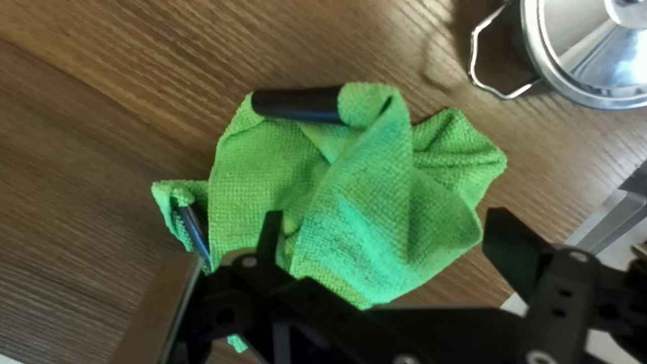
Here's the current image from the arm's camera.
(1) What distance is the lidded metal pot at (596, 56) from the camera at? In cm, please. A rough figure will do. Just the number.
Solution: 15
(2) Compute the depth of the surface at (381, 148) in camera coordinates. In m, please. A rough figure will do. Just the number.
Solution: 0.13
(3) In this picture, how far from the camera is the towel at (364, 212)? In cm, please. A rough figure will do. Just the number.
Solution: 13
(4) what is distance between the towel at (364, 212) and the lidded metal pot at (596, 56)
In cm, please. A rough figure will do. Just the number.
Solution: 11
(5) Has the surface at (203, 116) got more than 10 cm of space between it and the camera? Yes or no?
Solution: yes
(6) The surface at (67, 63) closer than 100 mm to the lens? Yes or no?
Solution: no
